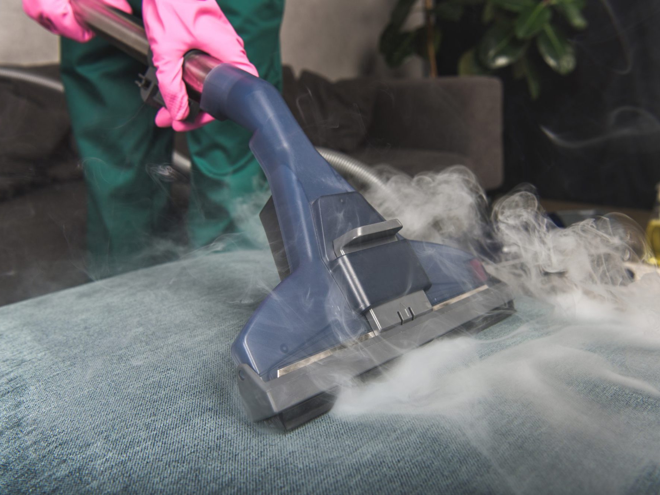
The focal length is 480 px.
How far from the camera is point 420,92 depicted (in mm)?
2271

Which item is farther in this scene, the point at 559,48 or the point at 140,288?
the point at 559,48

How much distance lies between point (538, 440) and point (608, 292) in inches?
13.5

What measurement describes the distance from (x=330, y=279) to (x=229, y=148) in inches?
26.8

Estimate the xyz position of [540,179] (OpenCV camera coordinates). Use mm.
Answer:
(1438, -464, 3233)

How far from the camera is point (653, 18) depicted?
2.54m

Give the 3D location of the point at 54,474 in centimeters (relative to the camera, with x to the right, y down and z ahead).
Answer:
(-23, 19, 40)

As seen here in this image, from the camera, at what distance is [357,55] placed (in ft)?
10.6

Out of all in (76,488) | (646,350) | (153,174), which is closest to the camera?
(76,488)

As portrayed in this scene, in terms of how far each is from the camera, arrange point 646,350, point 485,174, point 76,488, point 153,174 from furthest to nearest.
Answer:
point 485,174 > point 153,174 > point 646,350 > point 76,488

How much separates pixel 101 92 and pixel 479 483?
1.13m

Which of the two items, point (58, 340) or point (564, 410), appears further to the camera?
point (58, 340)

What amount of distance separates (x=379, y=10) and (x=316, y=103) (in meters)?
1.62

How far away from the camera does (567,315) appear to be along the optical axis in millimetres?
641

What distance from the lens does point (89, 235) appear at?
1.22 metres

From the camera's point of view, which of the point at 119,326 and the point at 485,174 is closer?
the point at 119,326

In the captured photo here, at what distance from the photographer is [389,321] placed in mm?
513

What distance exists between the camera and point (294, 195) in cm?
54

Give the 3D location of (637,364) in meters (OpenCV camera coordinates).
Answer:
(0.33, 0.13, 0.51)

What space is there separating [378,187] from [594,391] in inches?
24.8

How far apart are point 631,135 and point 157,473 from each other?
3.25 metres

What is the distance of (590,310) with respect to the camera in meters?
0.64

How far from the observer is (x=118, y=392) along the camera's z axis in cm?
51
